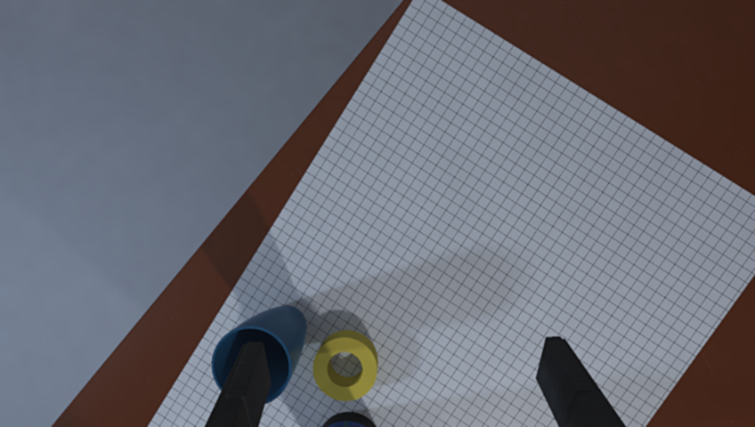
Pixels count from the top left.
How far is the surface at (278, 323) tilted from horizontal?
Approximately 87°

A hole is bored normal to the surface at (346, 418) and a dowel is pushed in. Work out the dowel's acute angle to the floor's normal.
Approximately 89°

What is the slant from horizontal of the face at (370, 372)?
Approximately 0°

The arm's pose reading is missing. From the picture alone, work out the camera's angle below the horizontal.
Approximately 86°

